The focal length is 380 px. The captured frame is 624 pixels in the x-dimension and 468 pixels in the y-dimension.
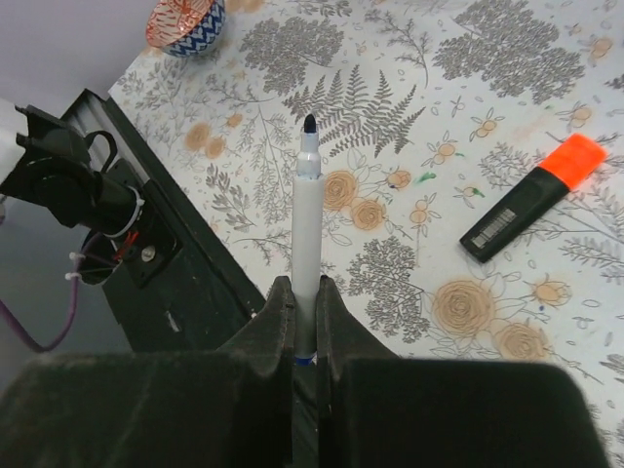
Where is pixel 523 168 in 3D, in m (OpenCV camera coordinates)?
(0.154, -0.051, 0.277)

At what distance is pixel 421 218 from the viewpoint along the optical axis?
0.299m

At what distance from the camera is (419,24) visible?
14.41 inches

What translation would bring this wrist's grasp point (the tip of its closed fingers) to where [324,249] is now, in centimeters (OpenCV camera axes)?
(1.2, -1.0, 18.0)

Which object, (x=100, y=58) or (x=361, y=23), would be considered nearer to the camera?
(x=361, y=23)

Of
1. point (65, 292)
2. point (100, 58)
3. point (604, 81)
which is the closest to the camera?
point (604, 81)

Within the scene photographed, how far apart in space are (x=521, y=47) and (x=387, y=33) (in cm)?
12.8

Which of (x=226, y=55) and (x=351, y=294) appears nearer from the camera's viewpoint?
(x=351, y=294)

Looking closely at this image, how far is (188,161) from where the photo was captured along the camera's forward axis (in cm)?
45.3

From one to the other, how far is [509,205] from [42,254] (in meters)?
0.590

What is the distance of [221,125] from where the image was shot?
0.449 m

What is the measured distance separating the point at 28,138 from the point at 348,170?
0.921 feet

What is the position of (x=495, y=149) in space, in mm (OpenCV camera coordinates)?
(140, -68, 291)

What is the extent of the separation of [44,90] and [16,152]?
1.178 ft

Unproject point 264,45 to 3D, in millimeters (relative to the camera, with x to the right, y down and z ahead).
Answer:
(-58, -235, 464)

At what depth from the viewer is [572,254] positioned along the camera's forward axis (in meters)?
0.245

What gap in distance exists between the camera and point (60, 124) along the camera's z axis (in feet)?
1.225

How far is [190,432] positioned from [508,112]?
0.332 metres

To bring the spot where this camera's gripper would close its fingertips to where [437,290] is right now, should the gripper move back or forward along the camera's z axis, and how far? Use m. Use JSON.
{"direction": "forward", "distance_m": 0.127}

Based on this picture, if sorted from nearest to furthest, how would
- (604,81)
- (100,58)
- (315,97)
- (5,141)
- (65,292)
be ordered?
(604,81) < (5,141) < (315,97) < (65,292) < (100,58)

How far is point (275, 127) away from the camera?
1.334 ft

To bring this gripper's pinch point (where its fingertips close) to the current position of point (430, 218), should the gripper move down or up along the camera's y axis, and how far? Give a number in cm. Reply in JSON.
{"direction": "up", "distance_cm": 3.4}

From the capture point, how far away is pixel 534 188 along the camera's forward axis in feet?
0.834

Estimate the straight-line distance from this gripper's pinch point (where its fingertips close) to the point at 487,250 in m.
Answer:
0.163

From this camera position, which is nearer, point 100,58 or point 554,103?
point 554,103

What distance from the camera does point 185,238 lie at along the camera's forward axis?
416 mm
